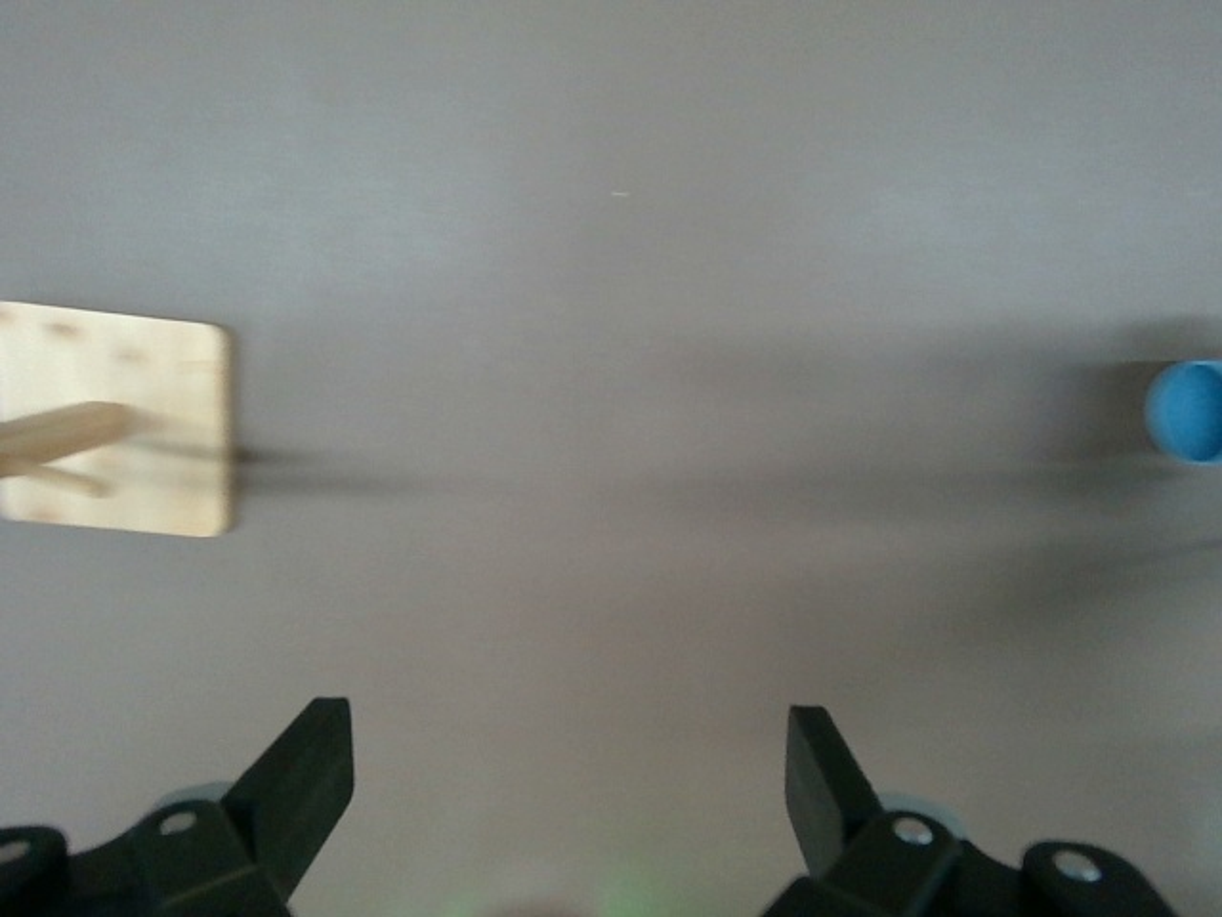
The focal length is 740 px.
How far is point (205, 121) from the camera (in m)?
0.500
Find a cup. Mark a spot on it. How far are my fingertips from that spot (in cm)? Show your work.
Where the fingertips would meet: at (570, 746), depth ≈ 16.4 cm
Cup: at (1188, 405), depth ≈ 55.4 cm
Ahead = object depth - fingertip depth = 55.4 - 16.4 = 39.0 cm
Right of the fingertips ≈ 44.2 cm
Down from the fingertips ≈ -10.8 cm
Straight-line distance = √(ahead² + right² + down²) = √(39.0² + 44.2² + (-10.8)²) = 59.9 cm
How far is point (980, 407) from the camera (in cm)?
57.9
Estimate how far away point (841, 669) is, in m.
0.626
